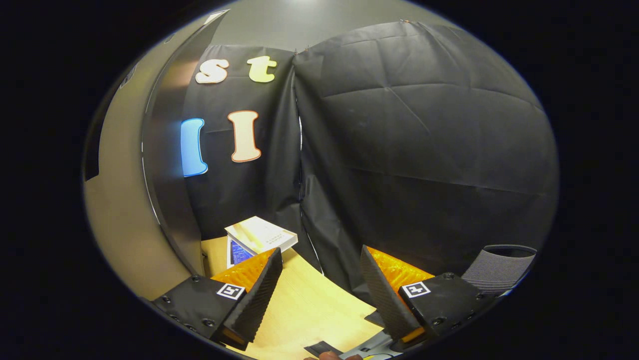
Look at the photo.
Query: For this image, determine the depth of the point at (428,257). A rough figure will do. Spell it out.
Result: eighteen inches
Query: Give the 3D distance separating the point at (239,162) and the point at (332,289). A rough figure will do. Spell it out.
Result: twenty-nine inches
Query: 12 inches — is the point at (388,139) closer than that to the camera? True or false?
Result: false
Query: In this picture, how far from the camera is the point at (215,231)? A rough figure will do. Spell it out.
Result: twenty-five inches
